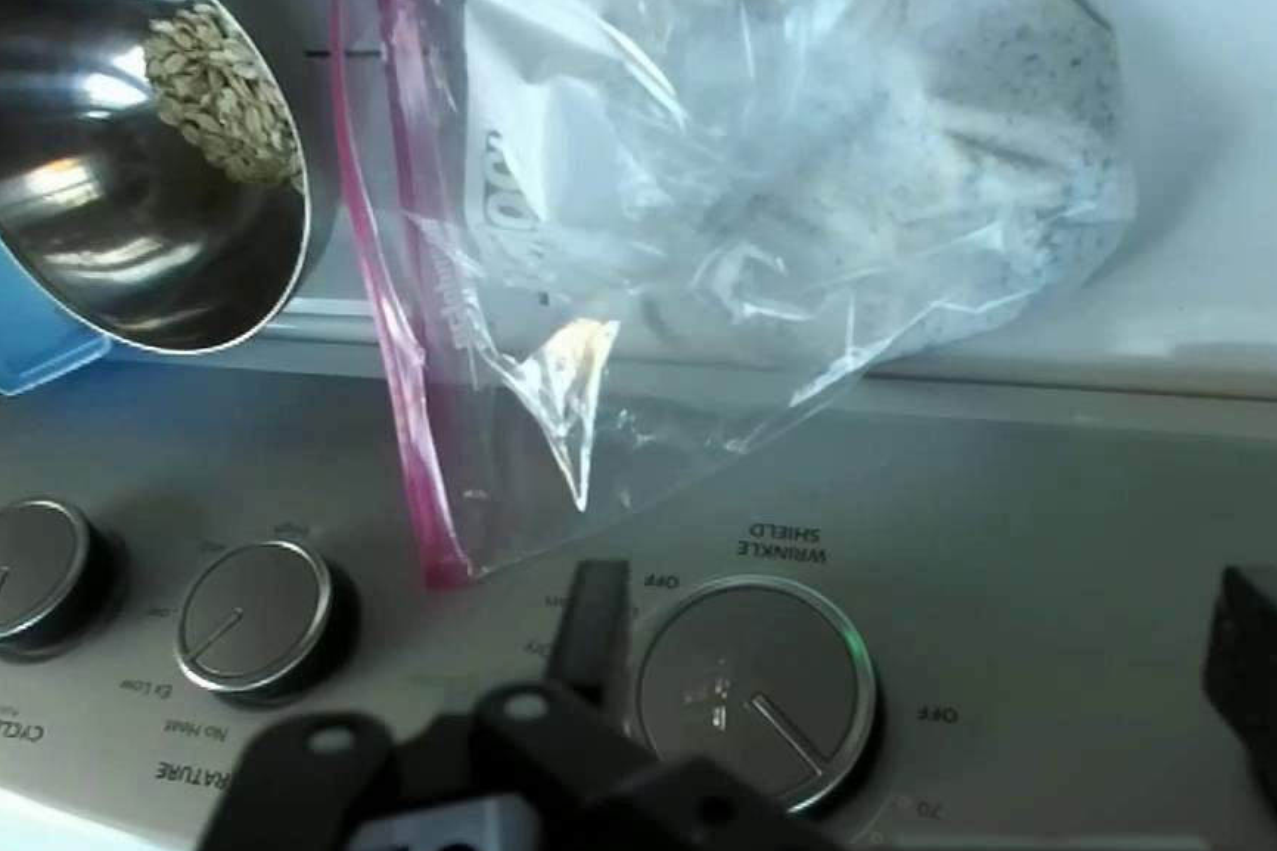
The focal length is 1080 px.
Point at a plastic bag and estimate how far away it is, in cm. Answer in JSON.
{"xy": [733, 165], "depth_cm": 30.0}
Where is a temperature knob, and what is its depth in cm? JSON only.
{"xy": [752, 696], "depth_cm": 27.8}
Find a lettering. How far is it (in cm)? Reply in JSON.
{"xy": [182, 775], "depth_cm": 31.8}
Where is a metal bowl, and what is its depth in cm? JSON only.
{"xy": [162, 247], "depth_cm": 34.6}
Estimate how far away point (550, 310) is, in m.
0.328
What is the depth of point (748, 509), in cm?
33.0
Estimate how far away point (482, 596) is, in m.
0.330
